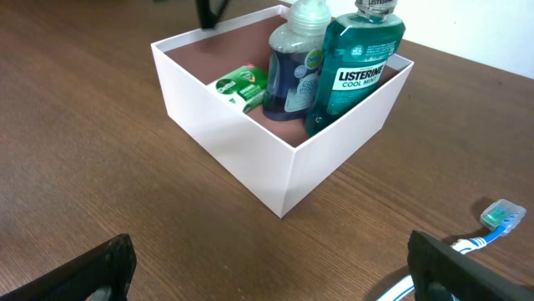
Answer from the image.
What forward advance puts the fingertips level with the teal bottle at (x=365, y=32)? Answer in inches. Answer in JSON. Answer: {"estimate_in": 7.0}
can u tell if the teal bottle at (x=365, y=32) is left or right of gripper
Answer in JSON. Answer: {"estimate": "right"}
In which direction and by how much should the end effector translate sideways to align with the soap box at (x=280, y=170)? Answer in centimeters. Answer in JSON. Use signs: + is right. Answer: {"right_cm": 1.2}
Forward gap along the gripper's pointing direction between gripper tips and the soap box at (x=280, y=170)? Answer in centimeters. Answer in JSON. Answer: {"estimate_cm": 10.9}
